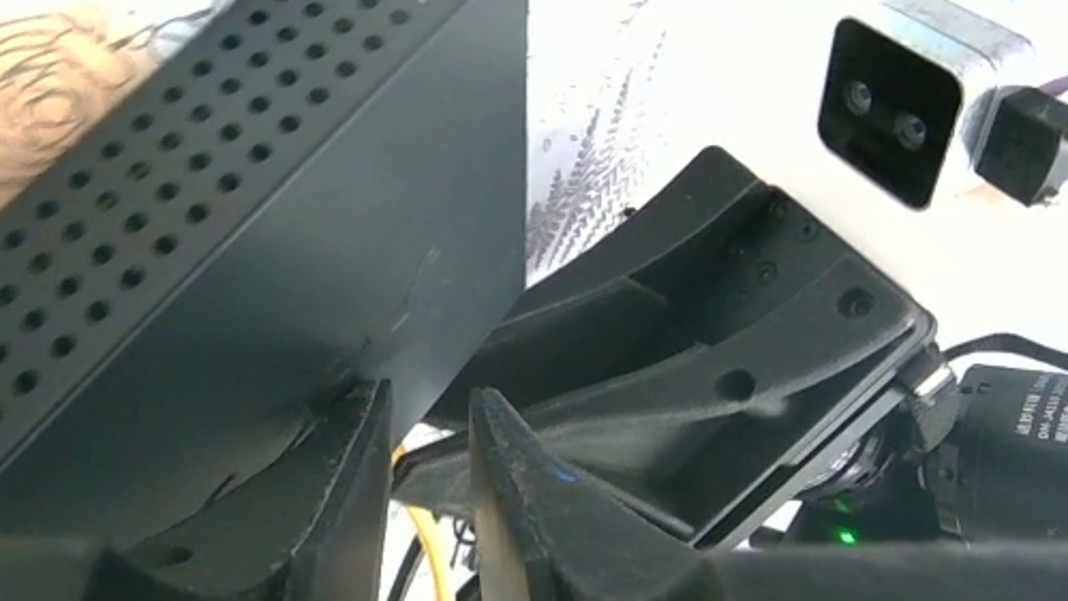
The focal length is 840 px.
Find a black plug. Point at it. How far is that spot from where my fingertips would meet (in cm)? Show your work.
Where the fingertips would meet: pixel (424, 402), depth: about 14.9 cm
Black plug: pixel (1041, 142), depth: about 18.5 cm
Forward = object depth - fingertip depth = 18.5 - 14.9 = 3.6 cm
Right of the fingertips: about 13.7 cm
Down from the fingertips: about -5.3 cm
Distance = sqrt(forward^2 + right^2 + down^2) = sqrt(3.6^2 + 13.7^2 + (-5.3)^2) = 15.1 cm
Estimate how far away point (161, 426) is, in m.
0.10
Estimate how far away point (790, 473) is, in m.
0.21
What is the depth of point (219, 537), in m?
0.08
